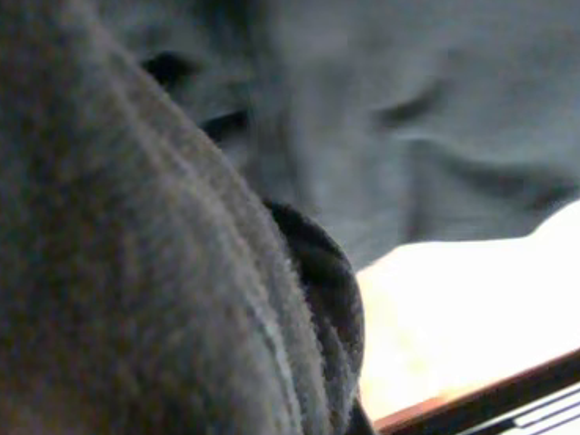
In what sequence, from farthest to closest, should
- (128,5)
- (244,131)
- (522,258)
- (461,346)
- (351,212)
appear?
1. (461,346)
2. (522,258)
3. (351,212)
4. (244,131)
5. (128,5)

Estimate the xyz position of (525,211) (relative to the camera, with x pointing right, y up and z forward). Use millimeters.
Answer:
(126, 3, 270)

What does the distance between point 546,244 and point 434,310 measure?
0.255 feet

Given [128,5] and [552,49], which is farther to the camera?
[552,49]

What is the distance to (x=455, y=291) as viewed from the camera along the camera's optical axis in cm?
30.9

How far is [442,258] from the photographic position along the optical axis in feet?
0.95

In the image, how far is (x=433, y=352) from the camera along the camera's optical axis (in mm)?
340

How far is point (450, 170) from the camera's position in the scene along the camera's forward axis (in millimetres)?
239

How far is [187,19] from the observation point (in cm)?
18.3

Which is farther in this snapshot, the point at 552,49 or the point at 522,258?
the point at 522,258

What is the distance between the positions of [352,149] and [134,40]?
0.318 feet

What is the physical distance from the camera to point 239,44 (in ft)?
0.62

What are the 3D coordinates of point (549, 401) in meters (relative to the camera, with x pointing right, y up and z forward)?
(0.197, -0.140, 0.384)

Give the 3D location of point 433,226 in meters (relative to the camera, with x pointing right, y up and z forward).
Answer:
(0.072, -0.005, 0.254)

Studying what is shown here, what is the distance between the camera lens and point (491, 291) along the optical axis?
12.50 inches

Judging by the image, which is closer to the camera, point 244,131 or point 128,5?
point 128,5

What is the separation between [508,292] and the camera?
0.32m

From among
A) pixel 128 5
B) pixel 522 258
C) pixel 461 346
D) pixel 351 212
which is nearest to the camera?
pixel 128 5

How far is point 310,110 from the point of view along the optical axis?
0.21m

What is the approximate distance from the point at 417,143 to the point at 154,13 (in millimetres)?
121

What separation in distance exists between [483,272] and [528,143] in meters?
0.09

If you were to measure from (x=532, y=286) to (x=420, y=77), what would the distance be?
0.18 meters

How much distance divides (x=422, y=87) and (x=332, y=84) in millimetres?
41
